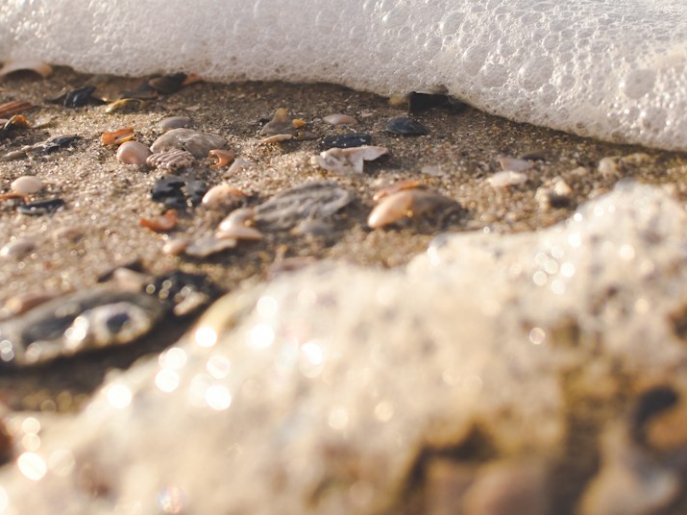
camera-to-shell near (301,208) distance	315 mm
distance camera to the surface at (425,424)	223 mm
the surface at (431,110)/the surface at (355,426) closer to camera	The surface at (355,426)
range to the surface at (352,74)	409 mm
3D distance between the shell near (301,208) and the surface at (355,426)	97 mm
